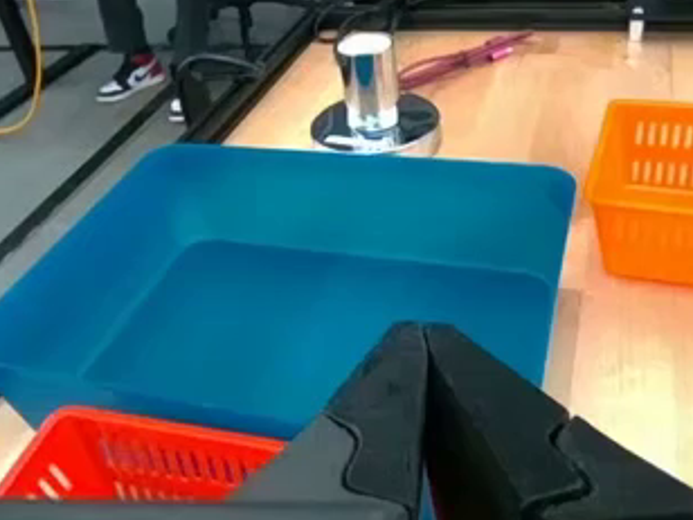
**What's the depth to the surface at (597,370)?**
Approximately 0.351 metres.

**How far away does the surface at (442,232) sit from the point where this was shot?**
The depth is 0.414 metres.

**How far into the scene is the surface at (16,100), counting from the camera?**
The surface at (16,100) sits about 2.788 metres away.

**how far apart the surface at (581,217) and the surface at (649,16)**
About 0.283 metres apart.

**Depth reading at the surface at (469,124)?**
Its depth is about 0.555 metres.

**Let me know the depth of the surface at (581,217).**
I'd say 0.447 metres.

